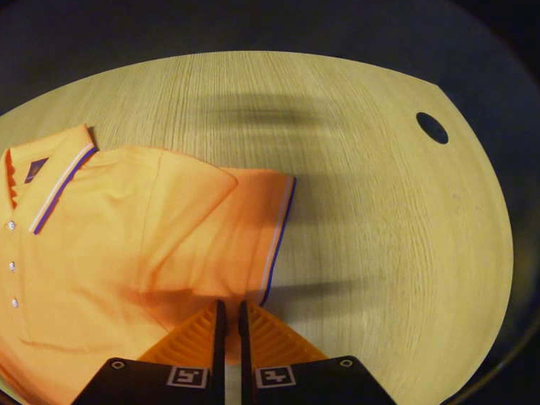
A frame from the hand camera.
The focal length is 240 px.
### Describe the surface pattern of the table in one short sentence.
It has a fine, streaky wood-grain pattern.

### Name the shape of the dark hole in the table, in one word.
Oval

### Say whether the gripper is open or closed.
The gripper is almost fully closed, with only a narrow gap between its fingertips.

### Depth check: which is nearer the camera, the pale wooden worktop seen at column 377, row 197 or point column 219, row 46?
Closer: the pale wooden worktop seen at column 377, row 197

